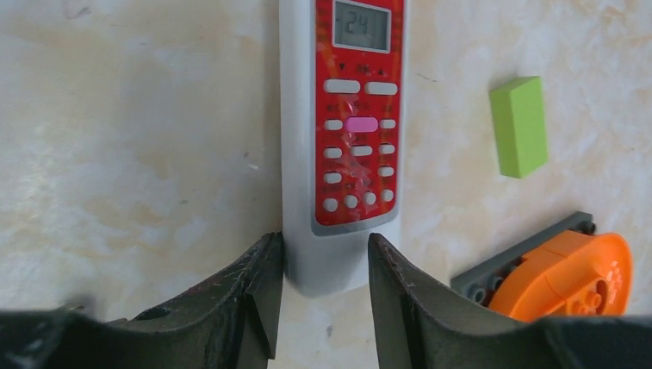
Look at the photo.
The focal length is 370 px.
what depth is point (488, 92) at
Answer in mm. Just the number.
Answer:
198
How far is point (130, 259) from where the picture was taken? Answer in mm. Just the number.
Answer:
131
What's the distance to point (600, 96) from the camera position? Answer in mm. Just the number.
Answer:
248
Is point (344, 3) located more distant from the camera compared to point (430, 1)?
Answer:
no
Let me know the depth of point (437, 257). Answer in mm. Just the number.
Answer:
202
Estimate the camera's range to point (507, 68). Answer in mm. Just the number.
Answer:
201
How long would a straight line from point (507, 68) to point (130, 259) be? Answer in mm. Just the number.
Answer:
203
